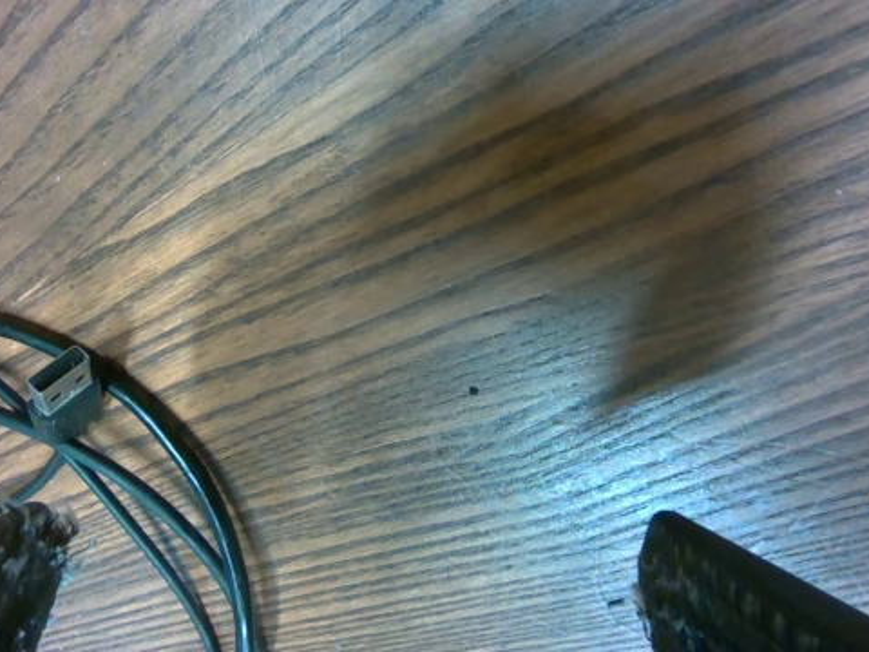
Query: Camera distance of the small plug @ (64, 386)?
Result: About 13.9cm.
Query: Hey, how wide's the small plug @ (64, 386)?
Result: Something like 1.8cm.
